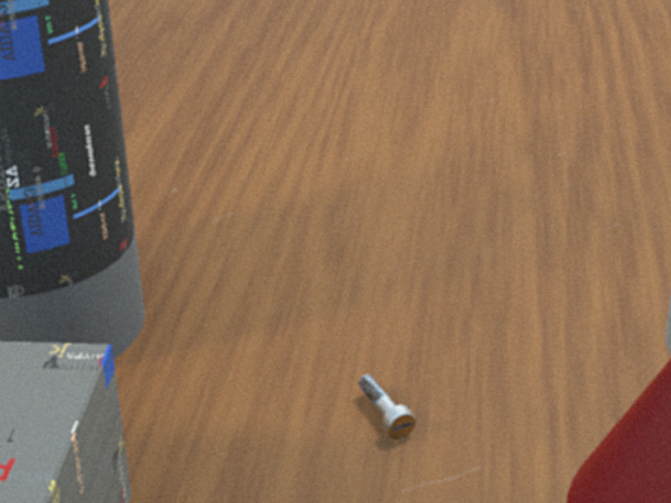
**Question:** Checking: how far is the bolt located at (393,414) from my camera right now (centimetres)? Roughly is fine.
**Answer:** Its depth is about 45 cm.

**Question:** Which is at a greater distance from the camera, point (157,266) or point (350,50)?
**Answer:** Point (350,50) is further.

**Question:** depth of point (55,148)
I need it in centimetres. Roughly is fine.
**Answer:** Point (55,148) sits about 44 cm away.

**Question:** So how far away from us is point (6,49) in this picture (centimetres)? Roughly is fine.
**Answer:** Its depth is about 42 cm.

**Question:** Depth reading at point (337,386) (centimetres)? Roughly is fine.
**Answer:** 48 cm, roughly.

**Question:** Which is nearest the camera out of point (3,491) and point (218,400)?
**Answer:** Point (3,491), I think.

